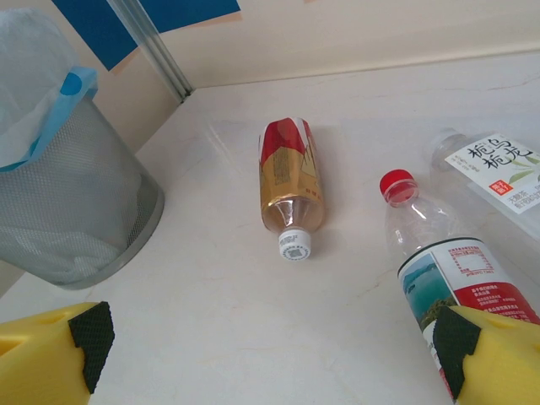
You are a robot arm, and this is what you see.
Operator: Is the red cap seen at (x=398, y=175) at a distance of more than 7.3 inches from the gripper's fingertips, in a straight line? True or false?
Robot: true
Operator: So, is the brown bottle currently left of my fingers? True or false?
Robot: false
